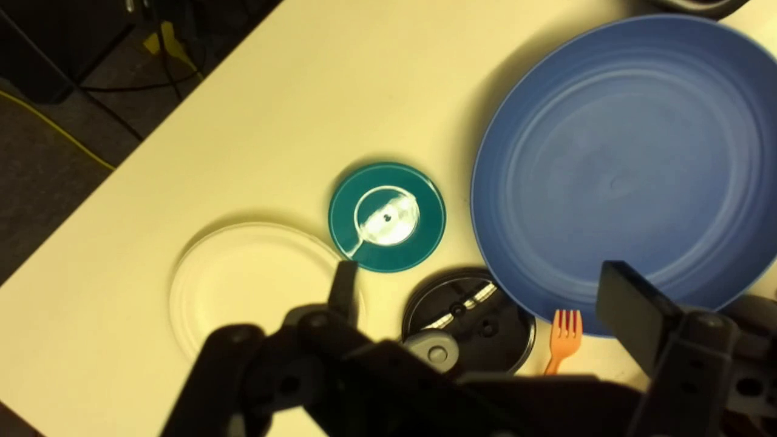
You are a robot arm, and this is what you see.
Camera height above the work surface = 37.2 centimeters
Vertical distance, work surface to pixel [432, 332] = 1.7 centimeters
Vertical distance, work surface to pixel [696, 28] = 1.9 centimeters
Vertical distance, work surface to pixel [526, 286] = 1.8 centimeters
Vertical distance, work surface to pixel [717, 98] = 0.0 centimeters
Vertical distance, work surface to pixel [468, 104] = 0.0 centimeters
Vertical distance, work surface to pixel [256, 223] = 1.5 centimeters
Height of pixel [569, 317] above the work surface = 3.4 centimeters
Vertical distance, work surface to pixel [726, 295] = 2.0 centimeters
